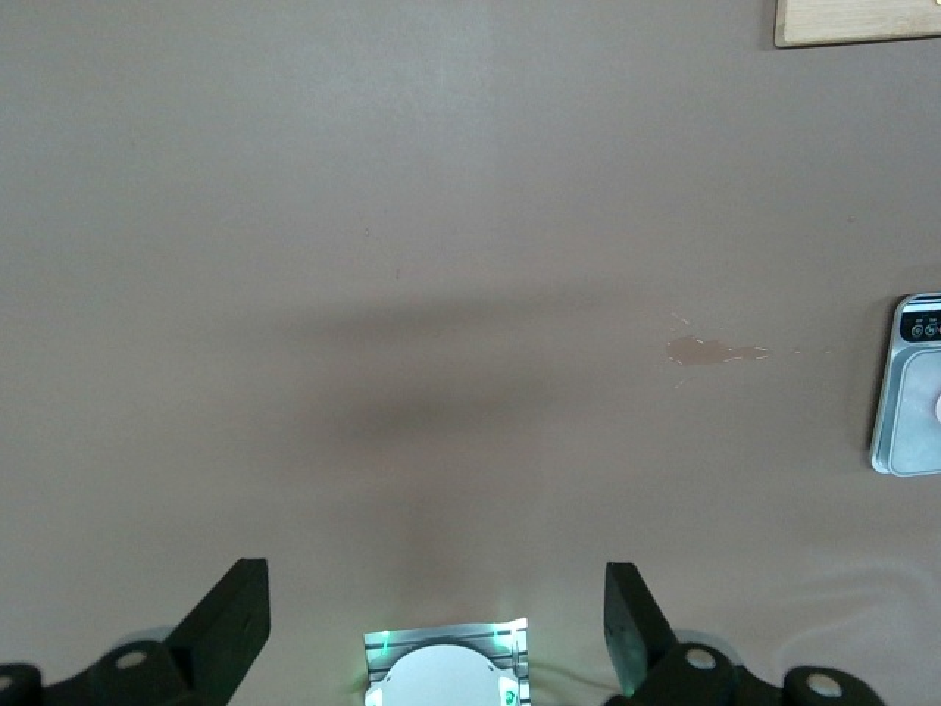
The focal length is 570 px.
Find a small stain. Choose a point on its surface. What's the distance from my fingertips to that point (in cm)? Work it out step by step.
Where the fingertips would meet: pixel (439, 574), depth ≈ 16.4 cm
Small stain: pixel (712, 352), depth ≈ 58.9 cm
Forward = object depth - fingertip depth = 58.9 - 16.4 = 42.5 cm
Right of the fingertips ≈ 25.6 cm
Down from the fingertips ≈ -7.0 cm
Straight-line distance = √(forward² + right² + down²) = √(42.5² + 25.6² + (-7.0)²) = 50.1 cm
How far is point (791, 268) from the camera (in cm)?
56.6
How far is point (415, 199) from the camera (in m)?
0.522
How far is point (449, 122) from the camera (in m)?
0.503
